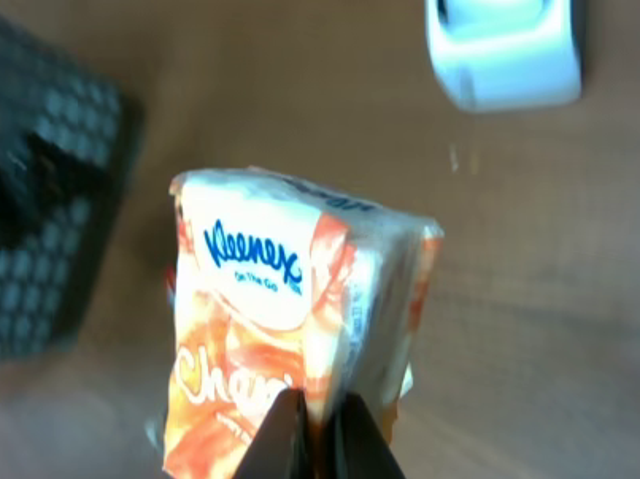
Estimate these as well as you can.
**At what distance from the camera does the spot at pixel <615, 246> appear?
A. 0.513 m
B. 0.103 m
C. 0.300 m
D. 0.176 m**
C

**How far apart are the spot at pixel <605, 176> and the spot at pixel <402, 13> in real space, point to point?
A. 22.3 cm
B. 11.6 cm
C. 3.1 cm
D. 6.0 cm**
A

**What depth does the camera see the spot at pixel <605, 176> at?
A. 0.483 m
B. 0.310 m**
B

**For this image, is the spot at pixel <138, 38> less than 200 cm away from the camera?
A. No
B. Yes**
B

